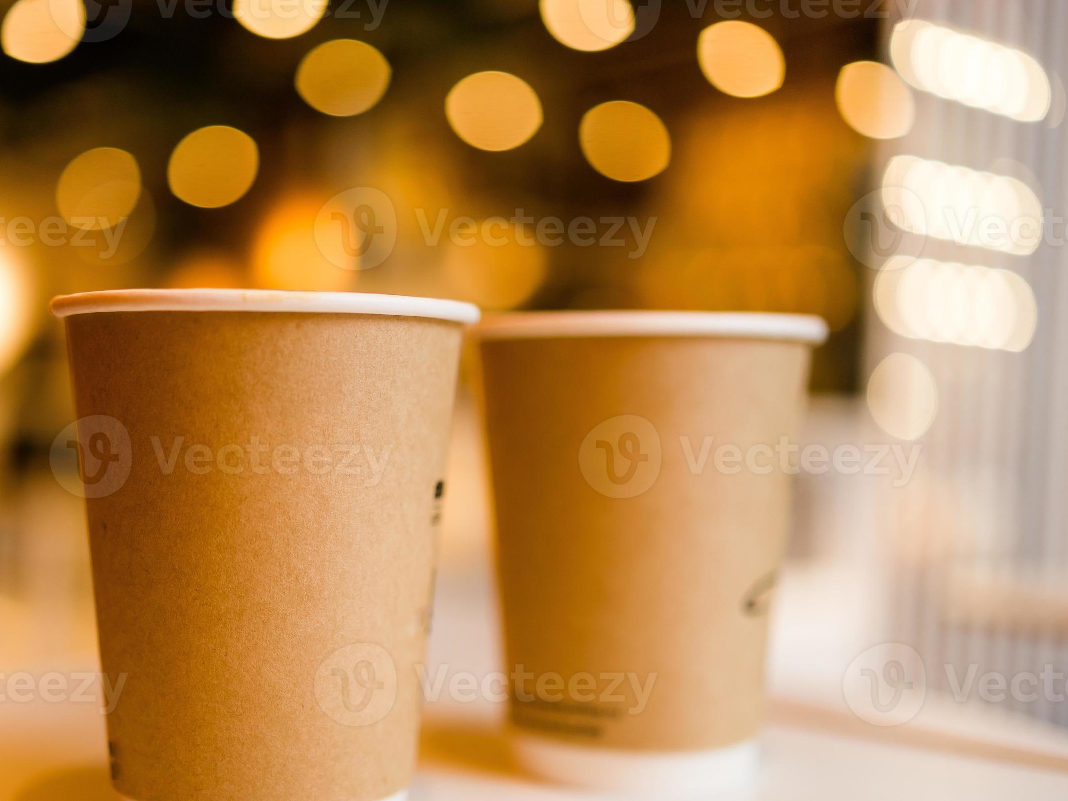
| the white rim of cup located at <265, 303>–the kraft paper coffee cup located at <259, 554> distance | 50 millimeters. |
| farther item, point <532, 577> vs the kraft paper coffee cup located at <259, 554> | Point <532, 577>. |
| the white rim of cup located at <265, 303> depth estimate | 322 millimeters. |
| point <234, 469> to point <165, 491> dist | 15 millimeters. |
